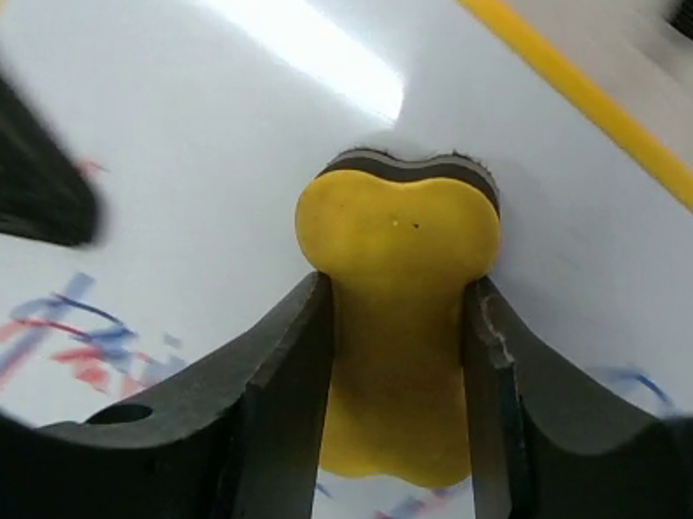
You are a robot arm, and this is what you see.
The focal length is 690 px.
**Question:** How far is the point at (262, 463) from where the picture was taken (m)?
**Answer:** It's roughly 0.082 m from the lens.

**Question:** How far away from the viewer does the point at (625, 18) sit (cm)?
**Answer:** Somewhere near 19.6 cm.

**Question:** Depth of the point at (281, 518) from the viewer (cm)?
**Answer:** Roughly 9.4 cm from the viewpoint.

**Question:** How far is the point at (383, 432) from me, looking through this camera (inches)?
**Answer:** The camera is 5.9 in from the point at (383, 432).

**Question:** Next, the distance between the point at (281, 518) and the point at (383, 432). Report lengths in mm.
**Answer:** 59 mm

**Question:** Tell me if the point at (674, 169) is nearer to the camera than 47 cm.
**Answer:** Yep.

